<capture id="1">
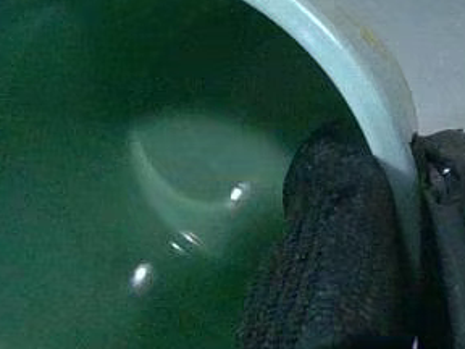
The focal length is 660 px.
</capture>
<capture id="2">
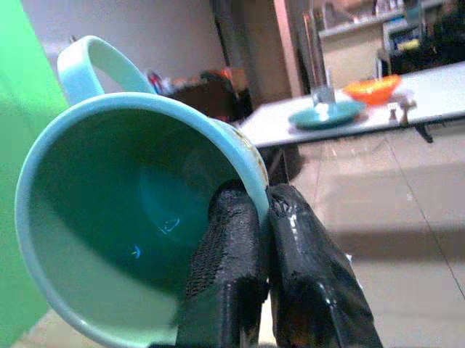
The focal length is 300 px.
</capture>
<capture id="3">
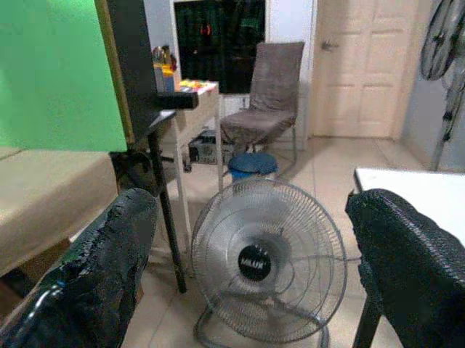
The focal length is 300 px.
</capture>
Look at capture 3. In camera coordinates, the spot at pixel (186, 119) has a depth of 38.1 inches.
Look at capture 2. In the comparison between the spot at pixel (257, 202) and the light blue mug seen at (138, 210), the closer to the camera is the spot at pixel (257, 202).
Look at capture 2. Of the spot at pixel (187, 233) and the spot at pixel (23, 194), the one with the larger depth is the spot at pixel (187, 233).
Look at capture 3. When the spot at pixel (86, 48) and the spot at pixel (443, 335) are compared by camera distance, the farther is the spot at pixel (86, 48).
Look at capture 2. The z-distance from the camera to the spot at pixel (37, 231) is 3.6 inches.
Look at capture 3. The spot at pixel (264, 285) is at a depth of 30.2 inches.
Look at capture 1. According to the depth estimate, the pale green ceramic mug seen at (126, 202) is 6.1 inches from the camera.
